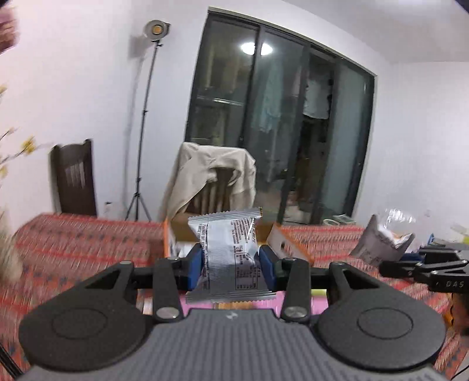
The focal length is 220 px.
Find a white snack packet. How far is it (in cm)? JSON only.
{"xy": [232, 274], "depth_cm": 13.1}
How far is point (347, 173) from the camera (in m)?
2.598
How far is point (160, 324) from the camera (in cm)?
5.2
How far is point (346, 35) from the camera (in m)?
1.927
